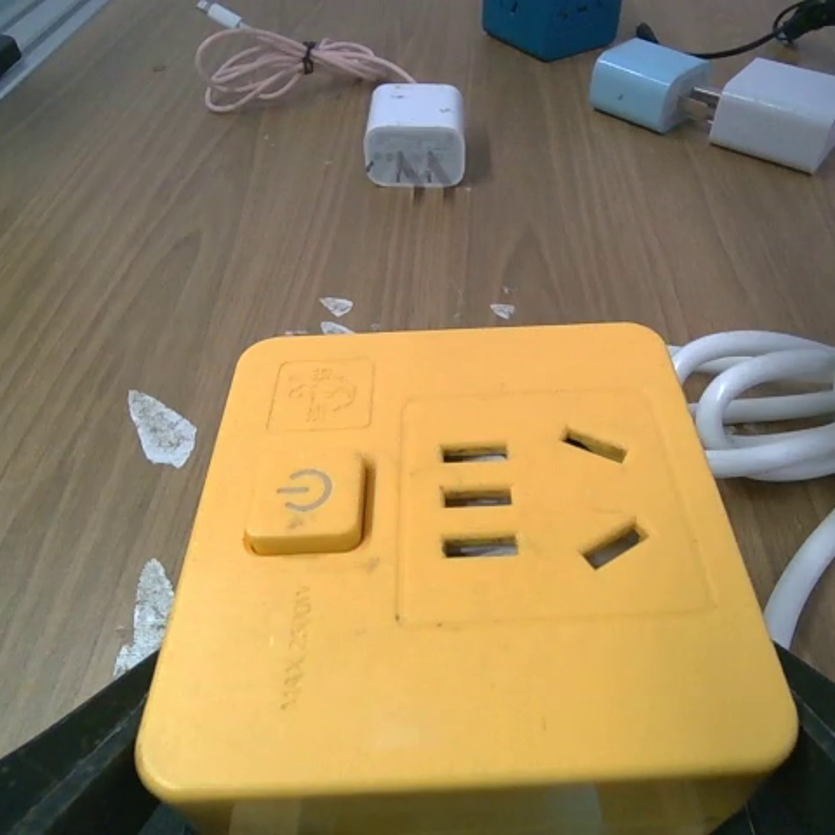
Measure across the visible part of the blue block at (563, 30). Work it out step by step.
True size ≈ 7.8 cm
Opposite edges: (486, 30), (616, 30)
Apparent size = 616 − 486 = 130 px
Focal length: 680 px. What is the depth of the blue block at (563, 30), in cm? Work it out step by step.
Depth = focal length × true size ÷ apparent size = 680 × 7.8 ÷ 130 = 40.8 cm
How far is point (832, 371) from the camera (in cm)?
18.1
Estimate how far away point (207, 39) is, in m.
0.39
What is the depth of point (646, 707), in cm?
6.1
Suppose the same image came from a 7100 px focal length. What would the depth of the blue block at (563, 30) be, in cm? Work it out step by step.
Depth = focal length × true size ÷ apparent size = 7100 × 7.8 ÷ 130 = 426.0 cm
